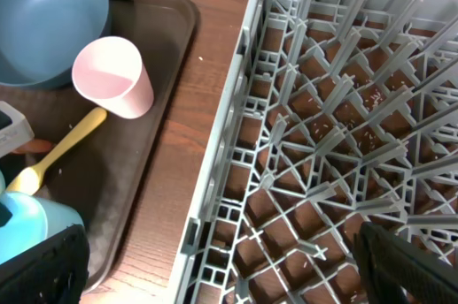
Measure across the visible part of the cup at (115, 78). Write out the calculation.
Actual size ~ 7.3 cm
Endpoints: (101, 105), (133, 45)
Apparent size = sqrt((133 - 101)**2 + (105 - 45)**2) = 68 px
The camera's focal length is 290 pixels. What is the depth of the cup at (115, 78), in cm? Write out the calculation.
Depth = focal length * actual size / apparent size = 290 * 7.3 / 68 = 31.1 cm
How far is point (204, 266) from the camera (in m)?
0.31
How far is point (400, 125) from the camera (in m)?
0.33
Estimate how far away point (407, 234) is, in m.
0.30
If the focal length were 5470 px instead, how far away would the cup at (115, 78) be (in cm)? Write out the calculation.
Depth = focal length * actual size / apparent size = 5470 * 7.3 / 68 = 587.2 cm
